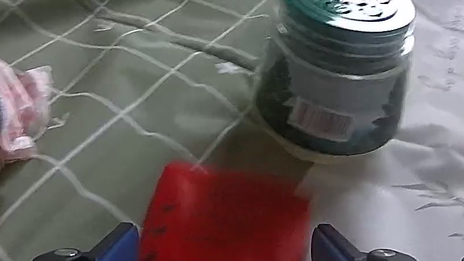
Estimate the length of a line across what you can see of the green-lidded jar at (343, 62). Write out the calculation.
Physical span ≈ 7.0 cm
Opposite edges: (266, 48), (408, 74)
Apparent span = sqrt((408 - 266)^2 + (74 - 48)^2) = 144 px
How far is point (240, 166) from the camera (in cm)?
21.2
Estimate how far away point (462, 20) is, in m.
0.358
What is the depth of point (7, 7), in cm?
28.8
